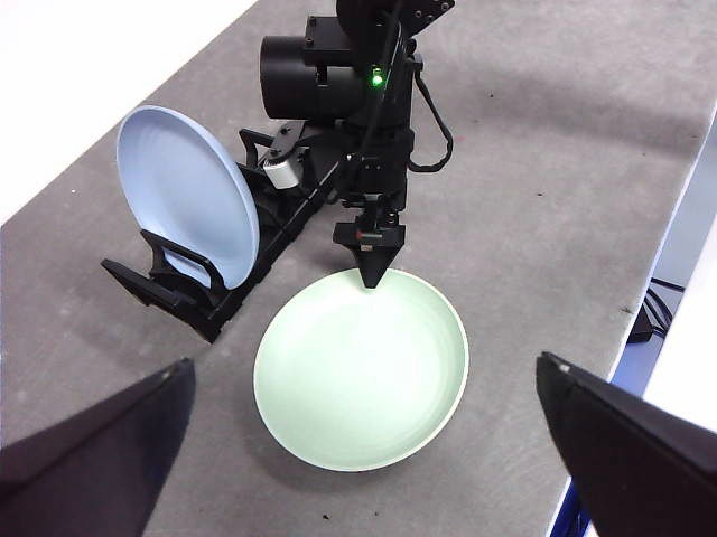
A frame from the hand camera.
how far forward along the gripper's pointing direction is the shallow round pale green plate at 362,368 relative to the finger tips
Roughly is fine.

12 inches

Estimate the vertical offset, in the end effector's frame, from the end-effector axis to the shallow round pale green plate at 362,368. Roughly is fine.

down: 7 inches

